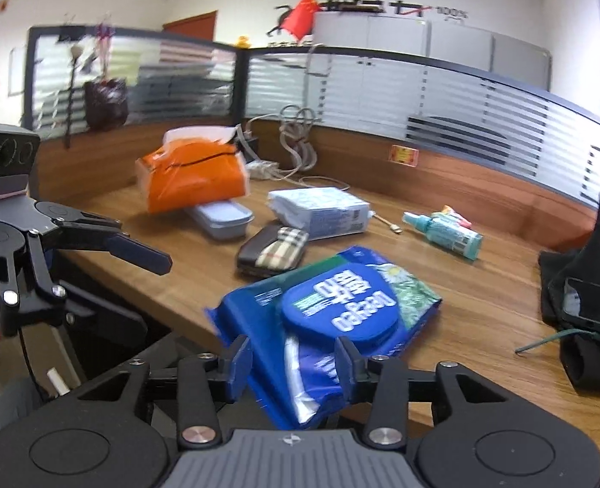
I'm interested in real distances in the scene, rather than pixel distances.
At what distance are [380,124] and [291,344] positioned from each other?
2.191ft

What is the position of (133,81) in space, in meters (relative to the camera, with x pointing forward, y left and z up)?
(0.542, 0.348, 0.351)

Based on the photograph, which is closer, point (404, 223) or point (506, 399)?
point (506, 399)

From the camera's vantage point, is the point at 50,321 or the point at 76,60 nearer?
the point at 50,321

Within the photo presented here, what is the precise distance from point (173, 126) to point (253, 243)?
1.635 feet

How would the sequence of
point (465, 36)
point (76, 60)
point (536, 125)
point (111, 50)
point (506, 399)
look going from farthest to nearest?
point (465, 36) > point (536, 125) > point (111, 50) > point (76, 60) > point (506, 399)

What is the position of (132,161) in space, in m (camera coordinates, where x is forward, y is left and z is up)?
(0.608, 0.363, 0.186)

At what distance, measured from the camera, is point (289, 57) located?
2.496 feet

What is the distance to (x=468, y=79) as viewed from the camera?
0.59 meters

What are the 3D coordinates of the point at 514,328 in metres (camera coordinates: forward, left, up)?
(0.300, -0.253, -0.093)

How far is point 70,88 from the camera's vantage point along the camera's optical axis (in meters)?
0.41

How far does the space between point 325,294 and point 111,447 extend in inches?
8.31

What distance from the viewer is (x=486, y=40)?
170.4cm

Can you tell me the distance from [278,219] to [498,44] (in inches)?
95.12

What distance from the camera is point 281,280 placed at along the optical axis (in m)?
0.25

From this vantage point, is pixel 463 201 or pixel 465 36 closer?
pixel 463 201

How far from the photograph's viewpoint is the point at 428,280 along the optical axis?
38.4 centimetres

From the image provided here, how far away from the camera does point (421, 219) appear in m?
0.52

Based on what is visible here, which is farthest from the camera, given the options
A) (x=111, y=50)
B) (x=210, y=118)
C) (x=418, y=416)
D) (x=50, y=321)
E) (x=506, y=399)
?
(x=210, y=118)

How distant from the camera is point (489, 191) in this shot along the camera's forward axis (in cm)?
64.8

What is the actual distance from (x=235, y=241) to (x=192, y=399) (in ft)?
1.18

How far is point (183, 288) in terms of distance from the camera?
309 mm

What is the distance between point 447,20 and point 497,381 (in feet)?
8.97
